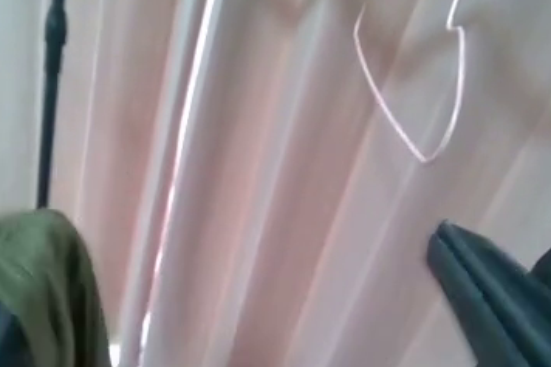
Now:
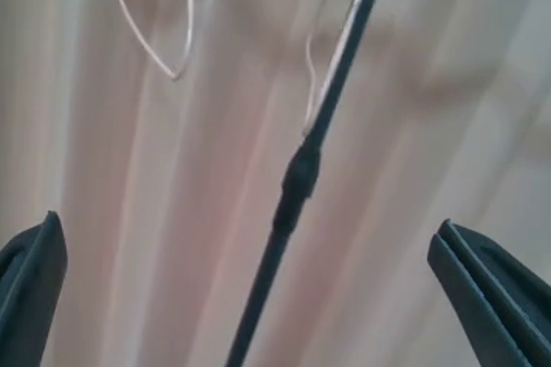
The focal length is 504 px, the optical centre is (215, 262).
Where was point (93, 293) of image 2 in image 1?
[274, 339]
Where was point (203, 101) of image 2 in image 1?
[432, 165]
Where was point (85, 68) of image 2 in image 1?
[310, 120]
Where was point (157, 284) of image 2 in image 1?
[342, 345]
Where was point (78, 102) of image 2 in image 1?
[296, 152]
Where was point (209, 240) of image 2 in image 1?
[410, 313]
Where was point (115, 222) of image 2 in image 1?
[310, 274]
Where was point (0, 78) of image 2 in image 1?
[226, 121]
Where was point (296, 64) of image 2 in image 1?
out of view
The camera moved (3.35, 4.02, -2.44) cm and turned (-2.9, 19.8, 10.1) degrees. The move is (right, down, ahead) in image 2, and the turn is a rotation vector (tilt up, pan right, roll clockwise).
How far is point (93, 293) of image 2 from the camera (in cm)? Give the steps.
Same point in image 1: (274, 339)
Lens distortion: small
With the camera's turn undone = (274, 339) rotated by (2.9, -19.8, -10.1) degrees = (109, 318)
Disparity in y = 318 - 293 = 25 px
Pixels from centre = 318 - 262 = 56 px
Depth = (focal length × move down - pixels from centre × move ahead) / disparity = (504 × 4.02 - 56 × (-2.44)) / 25 = (2026.08 - (-136.64)) / 25 = 2162.72 / 25 = 86.5 cm
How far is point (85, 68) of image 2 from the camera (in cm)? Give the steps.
Same point in image 1: (310, 120)
Lens distortion: small
With the camera's turn undone = (310, 120) rotated by (2.9, -19.8, -10.1) degrees = (106, 92)
Disparity in y = 92 - 68 = 24 px
Pixels from centre = 92 - 262 = -170 px
Depth = (focal length × move down - pixels from centre × move ahead) / disparity = (504 × 4.02 - (-170) × (-2.44)) / 24 = (2026.08 - 414.8) / 24 = 1611.28 / 24 = 67.1 cm
